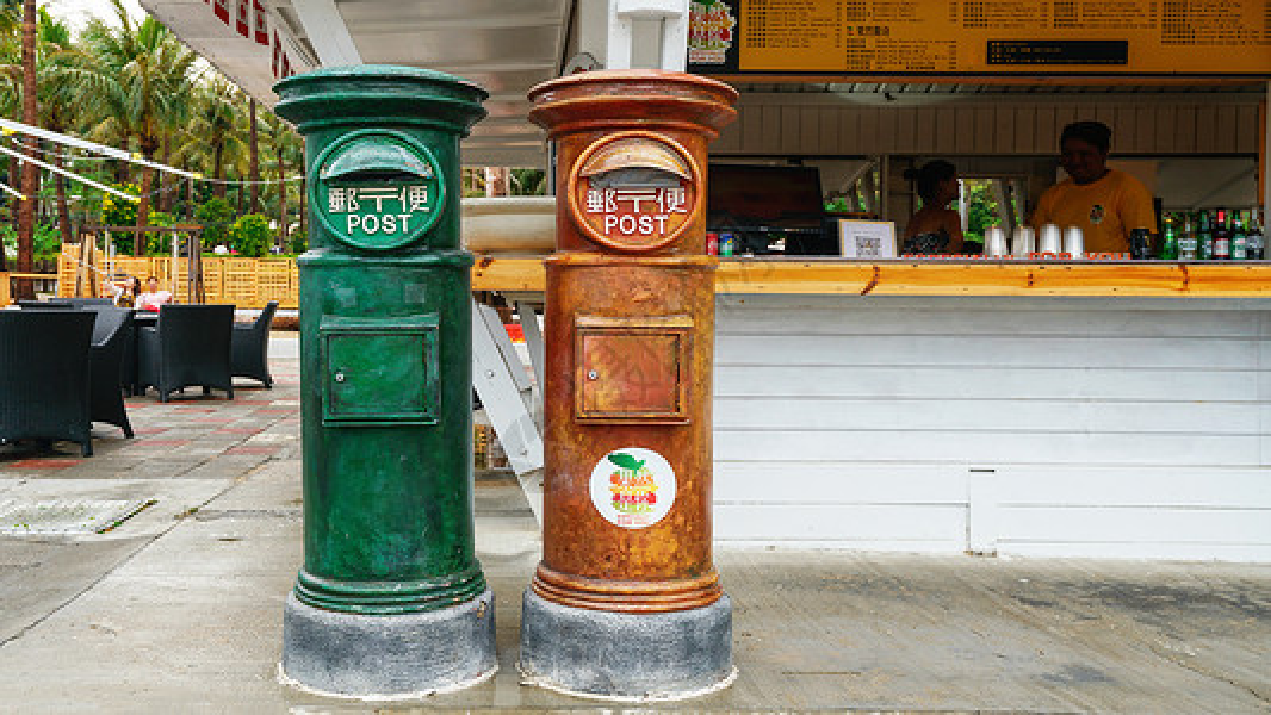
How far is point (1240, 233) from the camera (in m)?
5.203
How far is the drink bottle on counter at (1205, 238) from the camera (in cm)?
534.4
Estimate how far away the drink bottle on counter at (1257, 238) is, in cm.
524.2
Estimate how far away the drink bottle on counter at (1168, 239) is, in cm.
576.6
